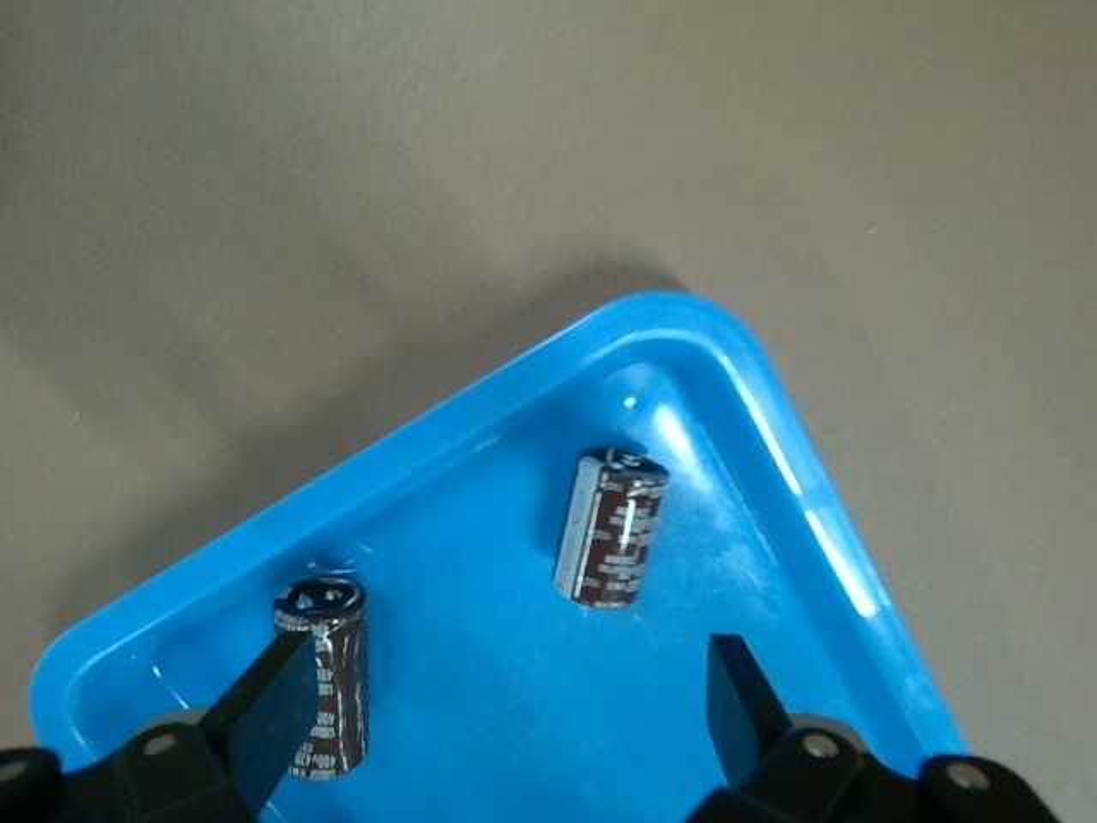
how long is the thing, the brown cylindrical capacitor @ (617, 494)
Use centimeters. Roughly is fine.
5 cm.
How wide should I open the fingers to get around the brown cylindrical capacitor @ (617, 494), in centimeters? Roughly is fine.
3 cm.
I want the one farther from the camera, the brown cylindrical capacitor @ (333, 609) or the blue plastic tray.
The blue plastic tray.
